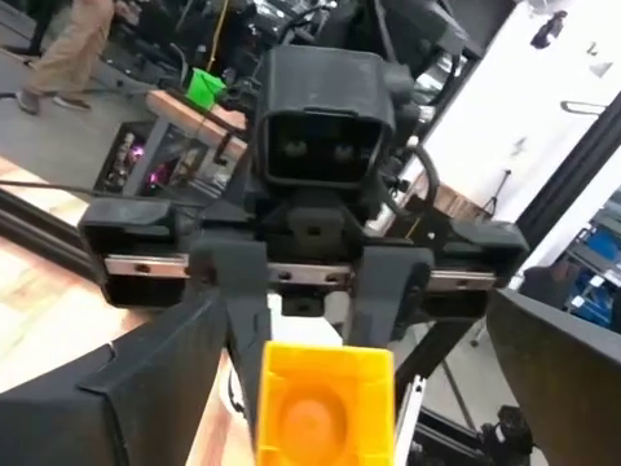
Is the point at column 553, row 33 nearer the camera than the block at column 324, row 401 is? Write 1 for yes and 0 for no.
0
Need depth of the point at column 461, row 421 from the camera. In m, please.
2.652 m
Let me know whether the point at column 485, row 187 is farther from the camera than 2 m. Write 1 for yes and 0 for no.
1
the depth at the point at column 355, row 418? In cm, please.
10.0 cm
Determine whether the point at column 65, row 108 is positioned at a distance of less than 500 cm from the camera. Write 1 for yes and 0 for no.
1
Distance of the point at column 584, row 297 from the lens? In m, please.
4.112 m
